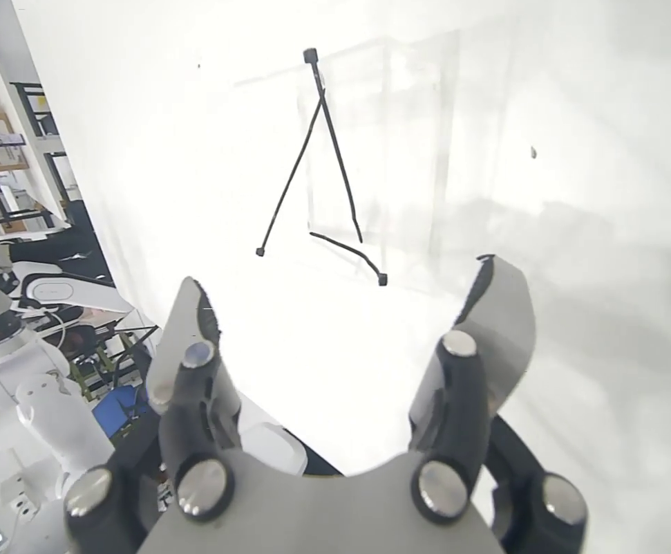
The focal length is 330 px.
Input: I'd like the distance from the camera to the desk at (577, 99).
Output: I'd estimate 106 mm.
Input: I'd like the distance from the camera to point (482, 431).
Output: I'd estimate 68 mm.
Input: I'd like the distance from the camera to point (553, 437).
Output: I'd estimate 152 mm.
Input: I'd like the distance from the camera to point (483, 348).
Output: I'd estimate 83 mm.
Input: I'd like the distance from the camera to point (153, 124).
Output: I'd estimate 317 mm.
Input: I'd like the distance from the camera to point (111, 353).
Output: I'd estimate 4127 mm.
